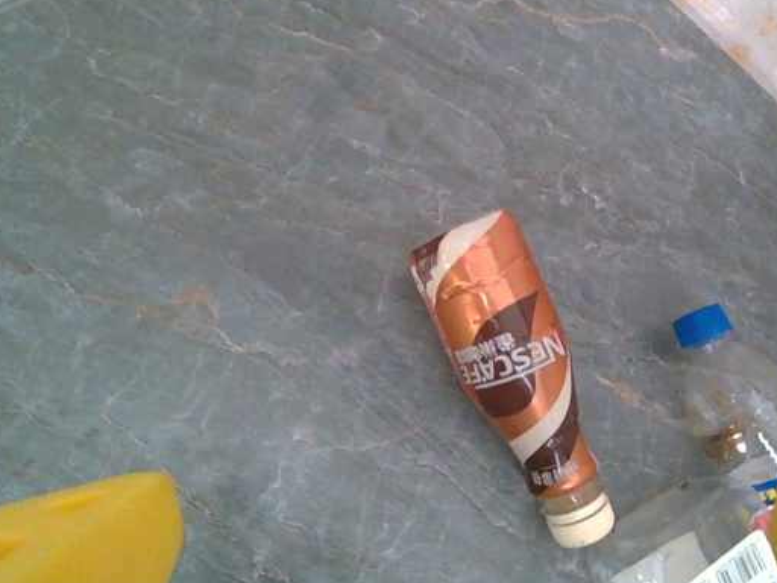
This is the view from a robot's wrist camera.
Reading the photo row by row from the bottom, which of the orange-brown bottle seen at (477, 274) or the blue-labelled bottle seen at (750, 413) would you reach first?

The blue-labelled bottle.

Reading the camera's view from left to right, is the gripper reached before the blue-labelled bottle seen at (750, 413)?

Yes.

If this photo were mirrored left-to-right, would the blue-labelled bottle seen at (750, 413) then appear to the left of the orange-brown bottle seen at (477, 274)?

Yes.

